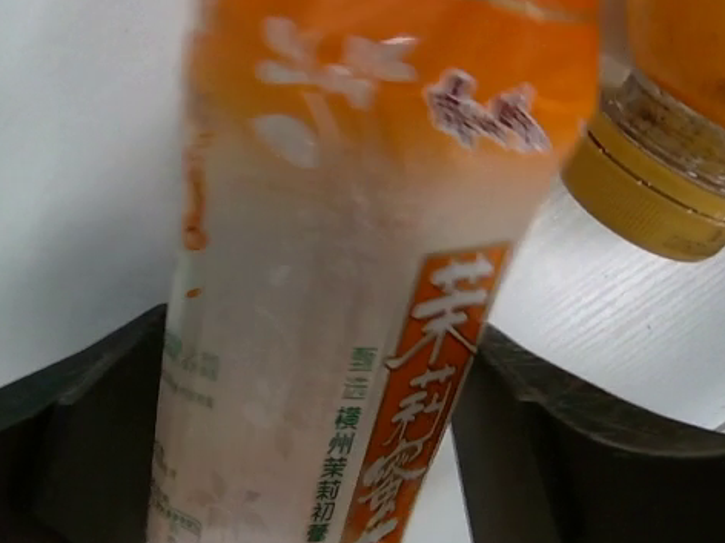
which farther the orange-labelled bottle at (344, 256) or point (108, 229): point (108, 229)
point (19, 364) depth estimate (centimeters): 14.7
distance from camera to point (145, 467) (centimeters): 11.8
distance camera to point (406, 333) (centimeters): 10.3
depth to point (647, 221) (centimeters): 11.6
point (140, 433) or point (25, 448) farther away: point (140, 433)
